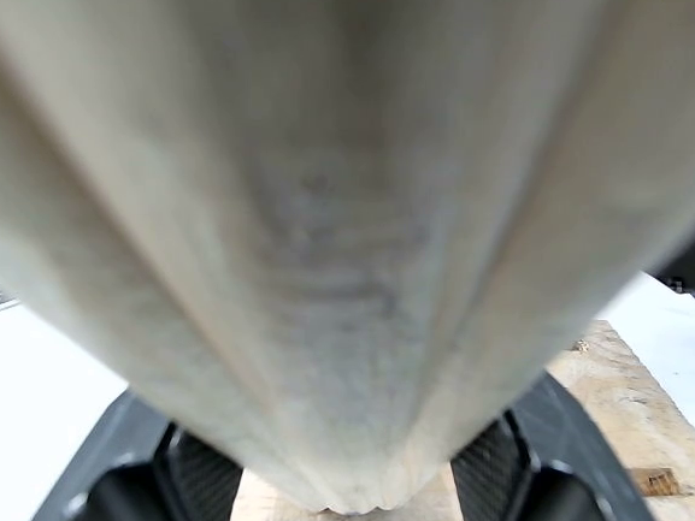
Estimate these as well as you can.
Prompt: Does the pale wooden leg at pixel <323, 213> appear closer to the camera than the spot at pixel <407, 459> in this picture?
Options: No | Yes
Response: Yes

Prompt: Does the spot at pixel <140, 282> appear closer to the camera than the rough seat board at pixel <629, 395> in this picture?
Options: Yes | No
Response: Yes

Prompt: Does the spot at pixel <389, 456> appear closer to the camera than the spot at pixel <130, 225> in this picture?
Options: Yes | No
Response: No

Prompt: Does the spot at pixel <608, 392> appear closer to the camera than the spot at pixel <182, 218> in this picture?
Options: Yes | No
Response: No

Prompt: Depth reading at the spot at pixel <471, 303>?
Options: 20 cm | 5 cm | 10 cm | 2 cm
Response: 5 cm

